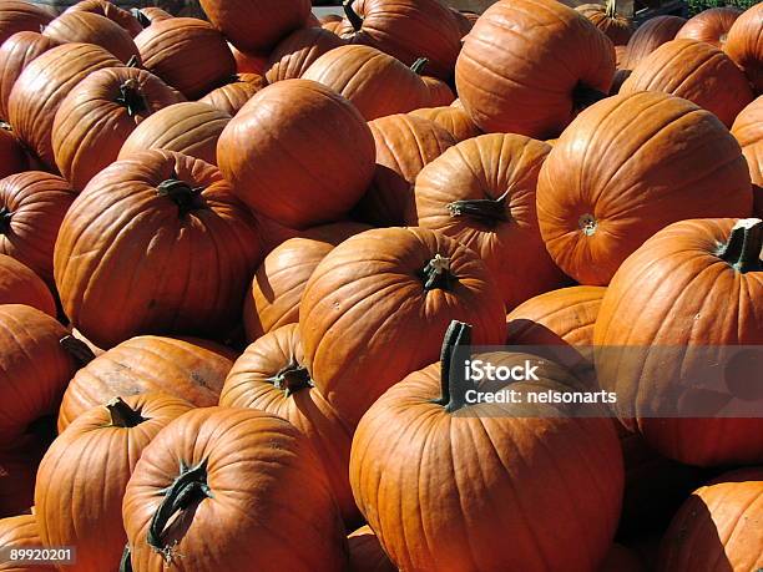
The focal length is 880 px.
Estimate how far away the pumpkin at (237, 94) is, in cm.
466.0
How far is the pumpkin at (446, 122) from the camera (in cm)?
409.4
